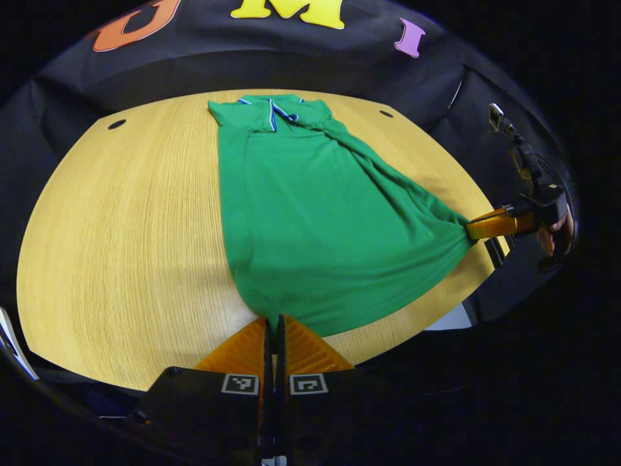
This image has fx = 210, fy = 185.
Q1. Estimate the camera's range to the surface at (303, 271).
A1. Approximately 188mm.

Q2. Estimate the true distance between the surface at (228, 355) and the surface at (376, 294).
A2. It's about 155mm.

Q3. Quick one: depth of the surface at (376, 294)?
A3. Close to 195mm.

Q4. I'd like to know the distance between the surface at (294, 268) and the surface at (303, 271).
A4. Looks like 9mm.

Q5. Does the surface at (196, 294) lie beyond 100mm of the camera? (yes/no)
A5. Yes.

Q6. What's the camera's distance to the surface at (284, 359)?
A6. The camera is 87mm from the surface at (284, 359).

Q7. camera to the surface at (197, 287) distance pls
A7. I'd estimate 161mm.

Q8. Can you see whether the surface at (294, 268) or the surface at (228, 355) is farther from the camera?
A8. I'd go with the surface at (294, 268).

